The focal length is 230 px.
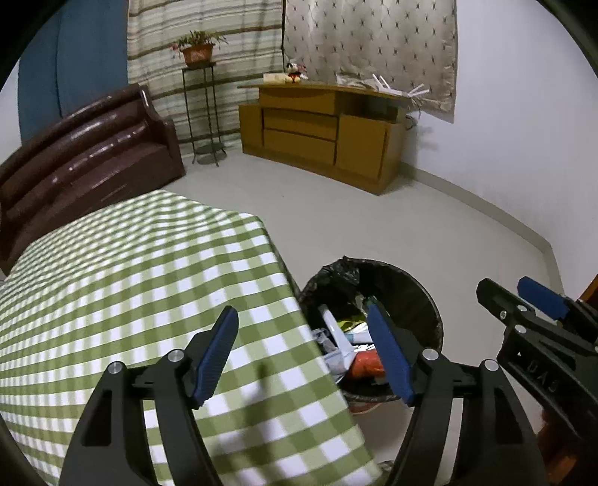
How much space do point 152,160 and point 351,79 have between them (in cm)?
163.2

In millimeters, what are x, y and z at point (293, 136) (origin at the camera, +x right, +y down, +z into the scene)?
(-62, -831, 1499)

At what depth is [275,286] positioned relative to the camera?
188mm

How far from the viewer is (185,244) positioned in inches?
8.79

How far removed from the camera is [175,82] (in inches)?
56.38

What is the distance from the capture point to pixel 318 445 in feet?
0.324

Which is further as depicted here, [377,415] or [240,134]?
[240,134]

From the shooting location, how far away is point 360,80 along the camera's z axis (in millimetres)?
1325

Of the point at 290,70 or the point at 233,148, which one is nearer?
the point at 290,70

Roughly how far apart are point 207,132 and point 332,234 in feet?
5.189

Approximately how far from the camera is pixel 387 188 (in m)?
1.497

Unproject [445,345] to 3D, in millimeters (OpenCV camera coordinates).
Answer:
(539, 353, 688)

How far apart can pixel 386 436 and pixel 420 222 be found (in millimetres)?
1120

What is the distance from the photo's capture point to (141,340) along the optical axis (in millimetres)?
146

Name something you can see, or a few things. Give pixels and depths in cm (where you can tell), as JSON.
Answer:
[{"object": "black liner", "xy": [419, 295], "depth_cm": 32.0}, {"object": "brown sofa", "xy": [86, 150]}, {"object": "wooden cabinet", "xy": [321, 131], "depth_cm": 134.5}, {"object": "green checked cloth", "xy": [131, 280], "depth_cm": 18.5}, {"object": "plant stand", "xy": [198, 94], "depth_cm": 150.6}]

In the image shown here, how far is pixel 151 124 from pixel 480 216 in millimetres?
2767

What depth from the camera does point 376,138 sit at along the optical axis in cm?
115.6

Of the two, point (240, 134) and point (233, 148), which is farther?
point (233, 148)
